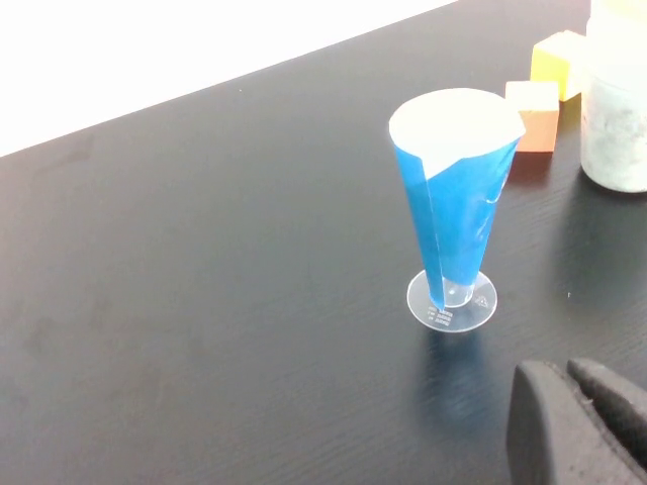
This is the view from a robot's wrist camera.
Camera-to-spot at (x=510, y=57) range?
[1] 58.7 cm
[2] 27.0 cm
1
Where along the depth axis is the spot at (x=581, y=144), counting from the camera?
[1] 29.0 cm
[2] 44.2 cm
2
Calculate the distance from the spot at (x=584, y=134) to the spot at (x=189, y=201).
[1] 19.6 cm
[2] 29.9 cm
2
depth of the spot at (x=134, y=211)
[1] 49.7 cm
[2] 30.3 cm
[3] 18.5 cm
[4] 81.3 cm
1
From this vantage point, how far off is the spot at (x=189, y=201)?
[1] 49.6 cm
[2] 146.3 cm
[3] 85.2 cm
1
